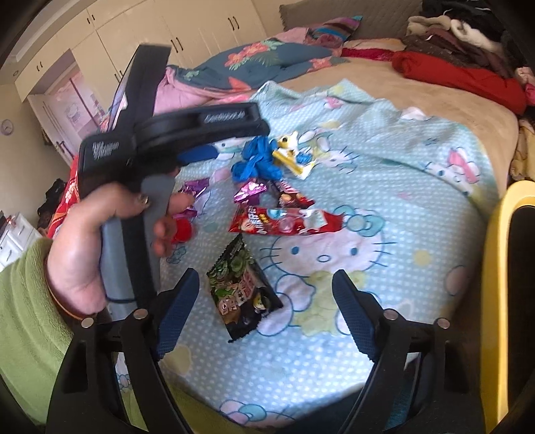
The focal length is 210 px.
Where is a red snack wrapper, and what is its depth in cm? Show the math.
Position in the image: (259, 220)
Endpoints: (285, 235), (286, 208)
Span in pixels = √((286 − 285)² + (235 − 208)²) = 27 px
True span ≈ 2.2 cm
Distance = focal length × true span / span in pixels = 210 × 2.2 / 27 = 17.1 cm
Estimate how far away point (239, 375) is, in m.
0.114
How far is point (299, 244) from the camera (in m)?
0.165
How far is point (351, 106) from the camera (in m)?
0.294
